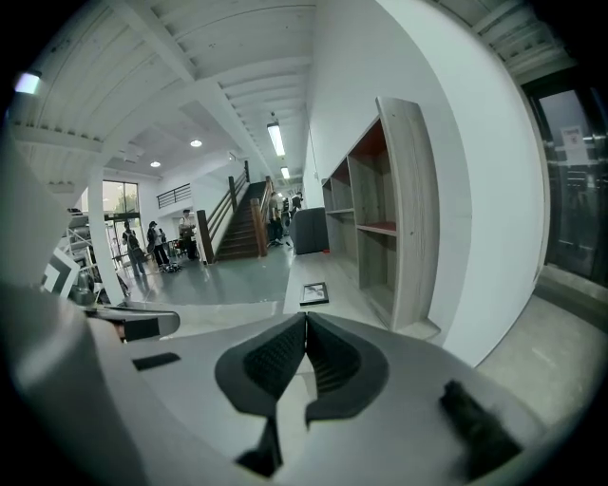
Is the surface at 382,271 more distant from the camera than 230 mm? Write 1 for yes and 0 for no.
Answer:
1
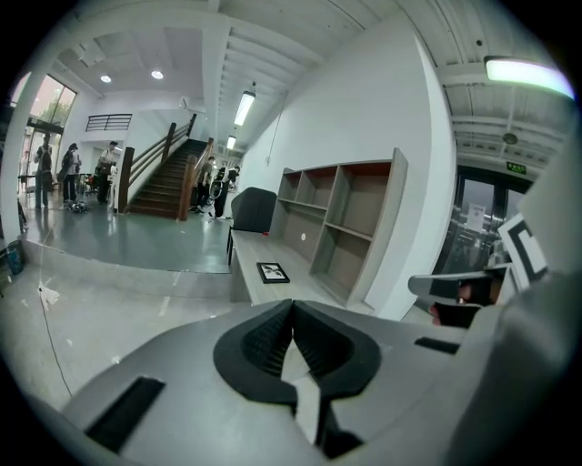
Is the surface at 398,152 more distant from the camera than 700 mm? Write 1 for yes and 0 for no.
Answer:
0
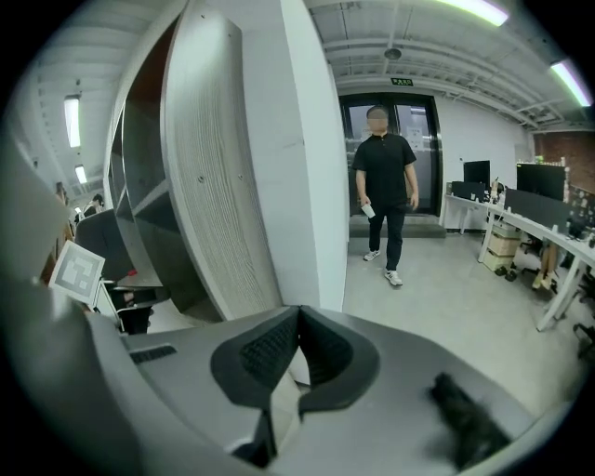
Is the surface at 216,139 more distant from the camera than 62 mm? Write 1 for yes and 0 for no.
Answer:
1
